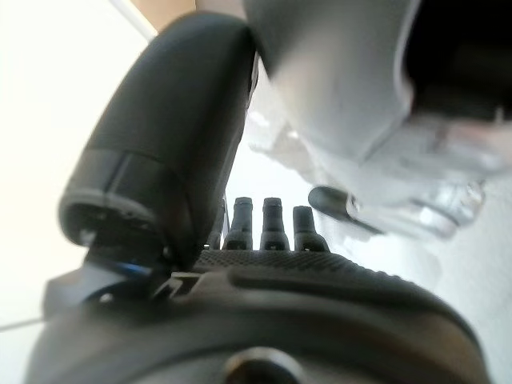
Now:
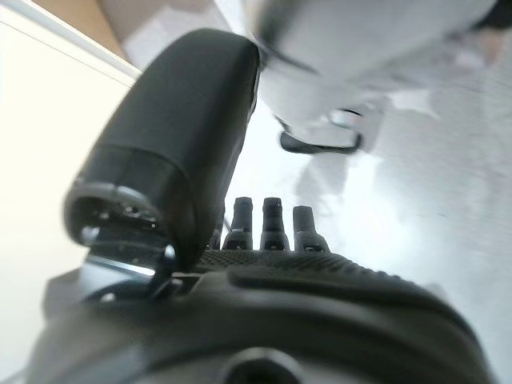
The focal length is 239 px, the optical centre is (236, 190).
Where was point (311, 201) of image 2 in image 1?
hidden
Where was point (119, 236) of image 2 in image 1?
on the gripper
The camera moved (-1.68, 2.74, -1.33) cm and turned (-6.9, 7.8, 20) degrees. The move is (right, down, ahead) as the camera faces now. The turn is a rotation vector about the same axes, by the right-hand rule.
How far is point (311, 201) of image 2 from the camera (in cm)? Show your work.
In image 1: hidden, so can't triangulate
Estimated depth ≈ 75.5 cm
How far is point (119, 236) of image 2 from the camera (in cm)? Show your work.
In image 1: it moves with the camera, so can't triangulate
Estimated depth ≈ 5.6 cm
